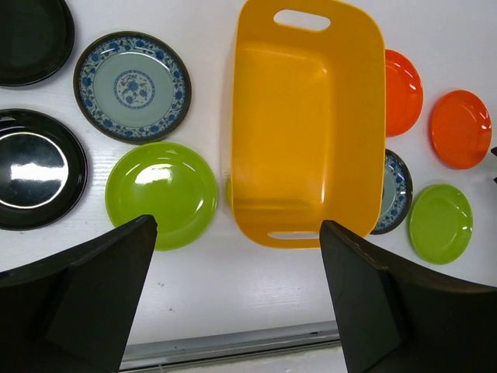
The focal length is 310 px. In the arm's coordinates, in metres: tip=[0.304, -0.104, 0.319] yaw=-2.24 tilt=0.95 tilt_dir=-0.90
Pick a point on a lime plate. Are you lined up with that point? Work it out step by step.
Lime plate: pixel (163, 180)
Going straight down, the gripper lands at: (181, 206)
Gap right in the image ≈ -0.025 m
Gap up in the image ≈ 0.036 m
Image right, in the arm's axes = (cos(yaw), sin(yaw)) = (cos(-2.24), sin(-2.24)) = (-0.620, -0.784)
Image up, in the arm's axes = (-sin(yaw), cos(yaw)) = (0.784, -0.620)
Move = gap right × image right + gap up × image up = -0.025 × (-0.620, -0.784) + 0.036 × (0.784, -0.620) = (0.044, -0.003) m
Target = tip + move = (0.304, -0.104) + (0.044, -0.003) = (0.348, -0.107) m
Distance to move = √(0.044² + (-0.003)²) = 0.044 m
Lined up (within 0.02 m)? 0.044 ≥ 0.02, so no
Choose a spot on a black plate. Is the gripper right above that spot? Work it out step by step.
Black plate: pixel (43, 165)
Going straight down, the gripper lands at: (181, 206)
Gap right in the image ≈ -0.174 m
Gap up in the image ≈ 0.054 m
Image right, in the arm's axes = (cos(yaw), sin(yaw)) = (cos(-2.24), sin(-2.24)) = (-0.620, -0.784)
Image up, in the arm's axes = (-sin(yaw), cos(yaw)) = (0.784, -0.620)
Move = gap right × image right + gap up × image up = -0.174 × (-0.620, -0.784) + 0.054 × (0.784, -0.620) = (0.150, 0.103) m
Target = tip + move = (0.304, -0.104) + (0.150, 0.103) = (0.454, -0.001) m
Distance to move = √(0.150² + 0.103²) = 0.182 m
Lined up (within 0.02 m)? 0.182 ≥ 0.02, so no
